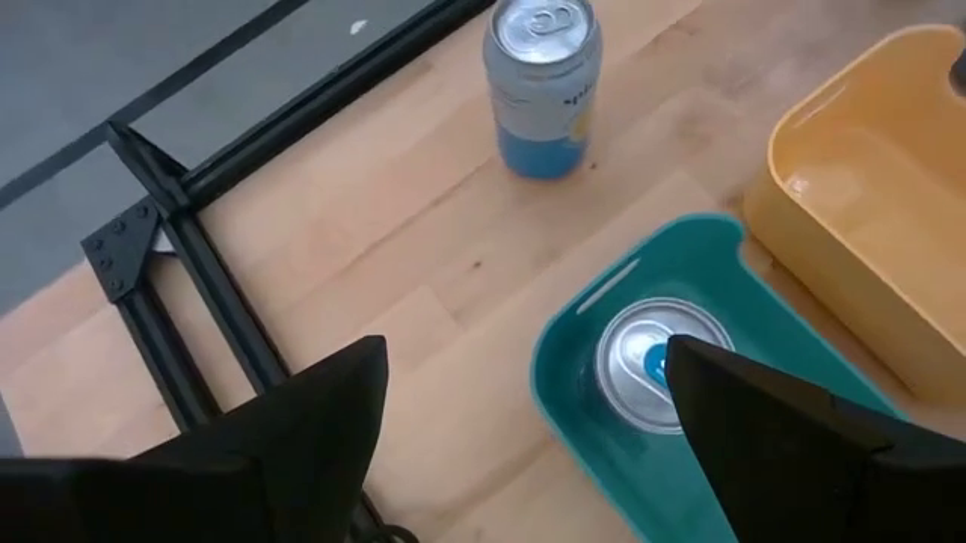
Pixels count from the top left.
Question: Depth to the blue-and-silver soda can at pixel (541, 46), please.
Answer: 24.8 cm

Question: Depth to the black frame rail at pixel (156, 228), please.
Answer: 36.6 cm

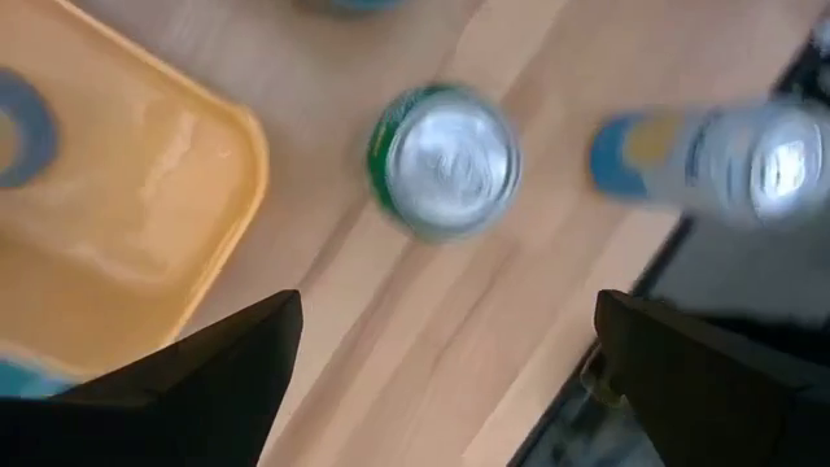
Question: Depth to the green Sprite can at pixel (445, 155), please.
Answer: 16.0 cm

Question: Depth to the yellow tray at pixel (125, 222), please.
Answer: 24.6 cm

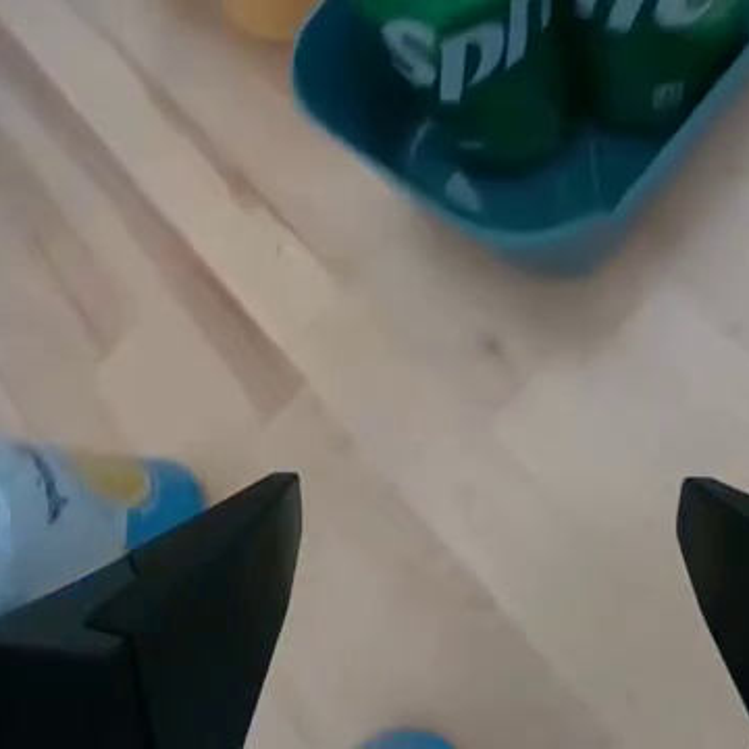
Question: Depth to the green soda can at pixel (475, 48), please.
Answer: 21.9 cm

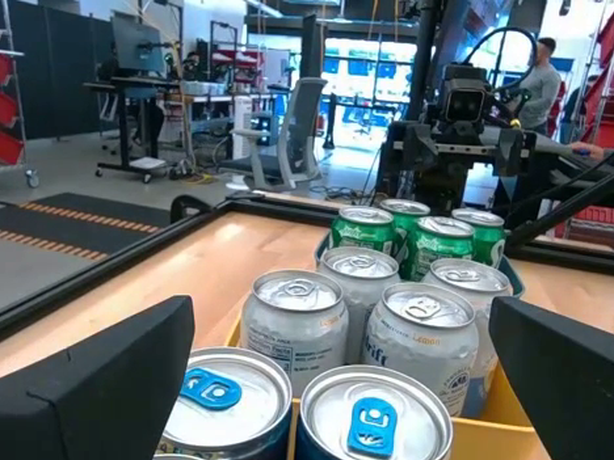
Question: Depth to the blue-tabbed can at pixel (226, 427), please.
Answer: 13.3 cm

